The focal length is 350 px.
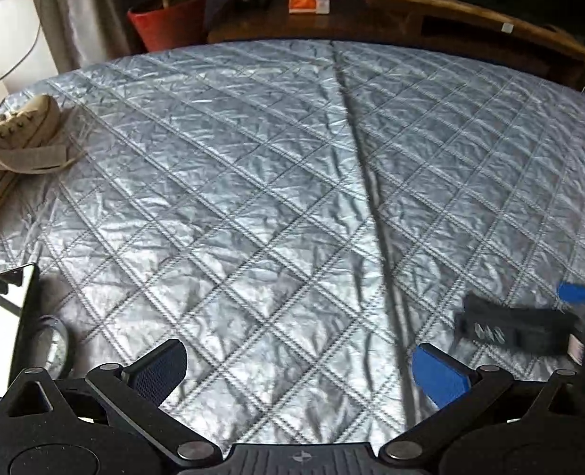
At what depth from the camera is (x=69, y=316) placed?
0.895 feet

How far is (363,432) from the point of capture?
0.730ft

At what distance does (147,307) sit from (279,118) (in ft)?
0.912

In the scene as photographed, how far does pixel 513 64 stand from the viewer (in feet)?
2.967

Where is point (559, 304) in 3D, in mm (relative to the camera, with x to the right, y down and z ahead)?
(270, 62, 277)

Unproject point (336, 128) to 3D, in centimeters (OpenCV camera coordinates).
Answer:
(5.3, -13.3, 41.2)

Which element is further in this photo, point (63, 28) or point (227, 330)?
point (63, 28)

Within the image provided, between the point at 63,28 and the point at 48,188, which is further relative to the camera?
the point at 63,28

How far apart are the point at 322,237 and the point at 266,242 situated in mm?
51

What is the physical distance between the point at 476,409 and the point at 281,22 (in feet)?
3.779

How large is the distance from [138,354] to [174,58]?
20.14 inches

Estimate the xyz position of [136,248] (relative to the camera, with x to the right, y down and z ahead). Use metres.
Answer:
(-0.149, 0.008, 0.315)

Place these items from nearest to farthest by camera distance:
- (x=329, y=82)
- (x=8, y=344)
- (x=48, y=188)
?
(x=8, y=344), (x=48, y=188), (x=329, y=82)

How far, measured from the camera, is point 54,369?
0.796ft

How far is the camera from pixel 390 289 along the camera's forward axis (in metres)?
0.289

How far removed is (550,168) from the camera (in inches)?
15.60

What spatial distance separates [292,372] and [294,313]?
0.049 metres

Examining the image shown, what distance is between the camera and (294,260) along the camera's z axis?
1.004ft

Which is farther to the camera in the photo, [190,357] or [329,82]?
[329,82]

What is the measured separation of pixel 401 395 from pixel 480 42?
1183mm

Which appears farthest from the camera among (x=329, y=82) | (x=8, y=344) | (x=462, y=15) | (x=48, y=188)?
(x=462, y=15)

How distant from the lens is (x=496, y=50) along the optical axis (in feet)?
3.008

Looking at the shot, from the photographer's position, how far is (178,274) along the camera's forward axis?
0.979ft
